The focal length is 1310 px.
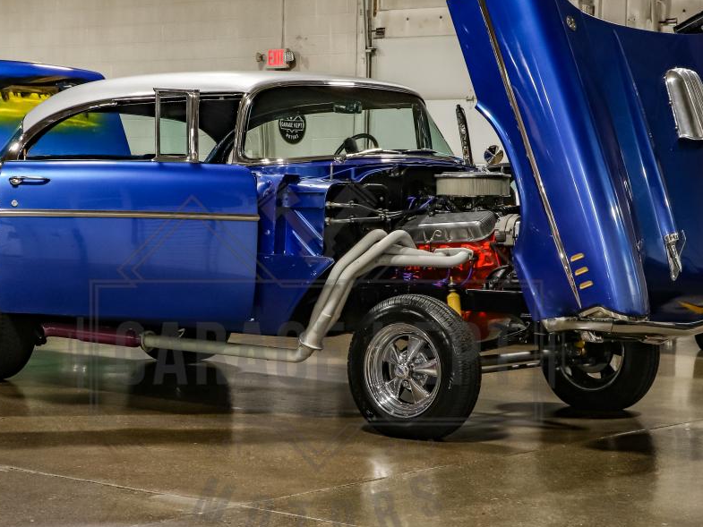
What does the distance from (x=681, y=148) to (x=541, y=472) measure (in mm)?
1781

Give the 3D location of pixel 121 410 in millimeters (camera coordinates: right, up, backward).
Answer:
(-1290, -823, -7325)

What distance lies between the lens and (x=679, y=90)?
6494 millimetres

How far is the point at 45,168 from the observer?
731 cm

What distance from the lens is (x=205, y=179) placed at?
6.91m

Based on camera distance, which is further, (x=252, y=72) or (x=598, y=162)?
(x=252, y=72)

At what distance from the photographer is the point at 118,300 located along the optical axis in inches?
283

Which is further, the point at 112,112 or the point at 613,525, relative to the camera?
the point at 112,112

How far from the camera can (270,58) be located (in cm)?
1911

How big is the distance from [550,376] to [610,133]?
193 centimetres

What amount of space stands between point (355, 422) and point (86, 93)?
2.73 metres

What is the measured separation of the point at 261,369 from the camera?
30.0 ft

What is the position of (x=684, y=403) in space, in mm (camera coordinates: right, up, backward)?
(2004, -846, -7959)

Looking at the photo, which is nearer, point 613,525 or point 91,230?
point 613,525

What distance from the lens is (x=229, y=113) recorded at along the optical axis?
7442 millimetres

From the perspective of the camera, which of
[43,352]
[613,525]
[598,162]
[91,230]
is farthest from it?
[43,352]

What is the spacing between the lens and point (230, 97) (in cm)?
744

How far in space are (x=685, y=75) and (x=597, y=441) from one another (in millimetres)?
1882

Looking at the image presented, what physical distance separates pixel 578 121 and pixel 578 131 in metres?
0.05

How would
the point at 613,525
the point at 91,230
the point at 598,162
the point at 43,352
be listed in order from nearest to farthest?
the point at 613,525 < the point at 598,162 < the point at 91,230 < the point at 43,352

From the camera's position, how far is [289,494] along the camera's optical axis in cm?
531

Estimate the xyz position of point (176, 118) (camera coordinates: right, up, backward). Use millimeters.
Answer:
(-1048, 870, -7827)

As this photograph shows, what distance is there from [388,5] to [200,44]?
333cm
